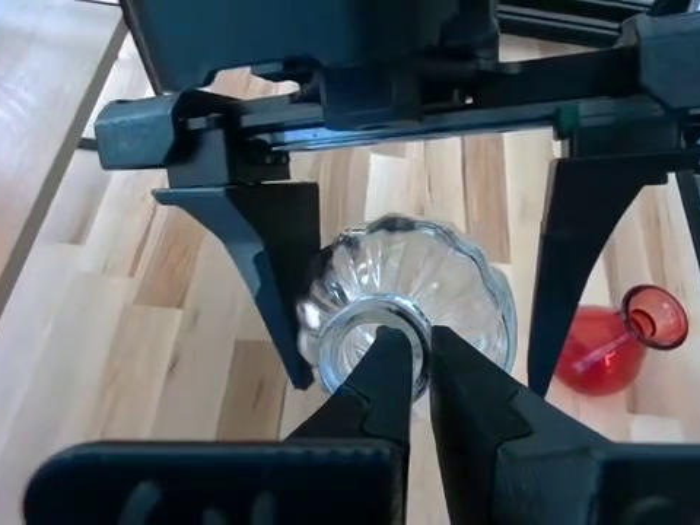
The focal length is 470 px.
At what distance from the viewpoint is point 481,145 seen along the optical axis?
0.471 m

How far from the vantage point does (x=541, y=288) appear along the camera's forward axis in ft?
0.409

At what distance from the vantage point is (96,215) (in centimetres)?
40.8

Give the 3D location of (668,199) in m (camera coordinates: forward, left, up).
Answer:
(0.456, -0.323, 0.064)

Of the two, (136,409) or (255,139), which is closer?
(255,139)

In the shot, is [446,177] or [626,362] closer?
[626,362]

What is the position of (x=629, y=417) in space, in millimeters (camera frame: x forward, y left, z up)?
(355, -220, -122)

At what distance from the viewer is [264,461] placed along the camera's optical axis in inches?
1.37

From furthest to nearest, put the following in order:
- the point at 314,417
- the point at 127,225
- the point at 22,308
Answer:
the point at 127,225
the point at 22,308
the point at 314,417

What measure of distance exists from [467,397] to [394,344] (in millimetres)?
25

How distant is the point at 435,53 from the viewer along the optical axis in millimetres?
117

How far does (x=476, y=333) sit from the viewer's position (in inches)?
5.13

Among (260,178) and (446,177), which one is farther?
(446,177)

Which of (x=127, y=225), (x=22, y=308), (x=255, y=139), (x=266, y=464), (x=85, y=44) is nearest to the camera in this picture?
(x=266, y=464)

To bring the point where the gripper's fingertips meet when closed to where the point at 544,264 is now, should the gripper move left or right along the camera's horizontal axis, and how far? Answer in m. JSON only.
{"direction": "right", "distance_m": 0.034}

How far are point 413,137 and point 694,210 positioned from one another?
1.492ft

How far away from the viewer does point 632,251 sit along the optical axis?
42.5cm

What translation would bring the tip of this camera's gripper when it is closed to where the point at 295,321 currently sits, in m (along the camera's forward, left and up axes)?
(0.048, 0.035, 0.001)

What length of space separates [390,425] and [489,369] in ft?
0.084

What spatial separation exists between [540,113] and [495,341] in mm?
63

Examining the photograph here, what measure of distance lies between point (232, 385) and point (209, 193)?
242mm

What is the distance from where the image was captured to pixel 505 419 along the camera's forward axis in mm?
63

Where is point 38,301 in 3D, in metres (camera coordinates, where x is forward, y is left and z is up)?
(0.372, 0.236, -0.030)

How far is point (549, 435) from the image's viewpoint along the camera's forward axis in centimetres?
5.8

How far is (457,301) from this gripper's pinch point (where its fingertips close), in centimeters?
3.1

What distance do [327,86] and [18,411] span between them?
1.110ft

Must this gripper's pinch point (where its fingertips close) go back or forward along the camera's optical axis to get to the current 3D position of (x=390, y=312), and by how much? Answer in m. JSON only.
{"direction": "forward", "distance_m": 0.020}
